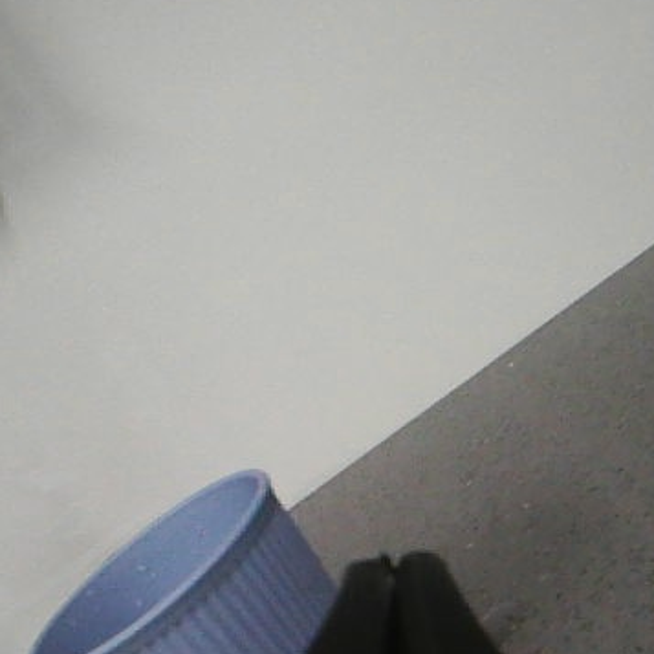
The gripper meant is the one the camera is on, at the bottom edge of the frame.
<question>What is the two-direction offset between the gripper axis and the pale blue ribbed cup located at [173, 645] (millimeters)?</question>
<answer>Go 60 millimeters to the left and 78 millimeters down.</answer>
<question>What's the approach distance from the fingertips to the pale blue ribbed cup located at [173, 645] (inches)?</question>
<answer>Something like 3.9 inches.</answer>
